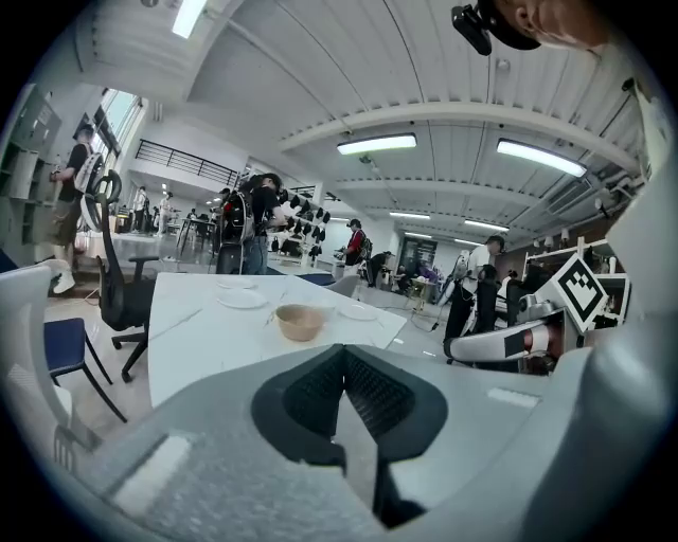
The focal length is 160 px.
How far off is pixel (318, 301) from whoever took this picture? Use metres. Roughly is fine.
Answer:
0.6
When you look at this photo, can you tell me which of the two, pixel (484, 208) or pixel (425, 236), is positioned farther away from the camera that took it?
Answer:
pixel (425, 236)
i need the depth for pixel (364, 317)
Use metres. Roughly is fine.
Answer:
0.5
